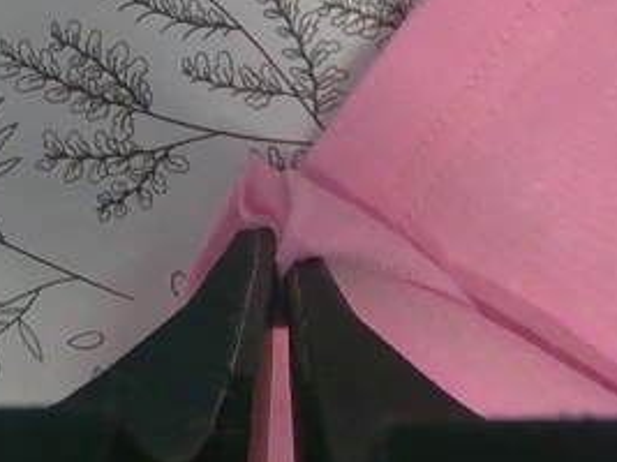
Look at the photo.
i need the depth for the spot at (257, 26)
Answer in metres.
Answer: ~0.142 metres.
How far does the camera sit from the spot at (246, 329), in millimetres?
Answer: ~103 millimetres.
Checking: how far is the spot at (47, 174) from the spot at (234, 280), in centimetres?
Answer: ~4.7 centimetres.
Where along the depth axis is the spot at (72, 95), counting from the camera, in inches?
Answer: ~5.7 inches.
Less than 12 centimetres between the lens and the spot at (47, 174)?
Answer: No.
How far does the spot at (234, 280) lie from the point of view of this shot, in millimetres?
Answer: ~120 millimetres.
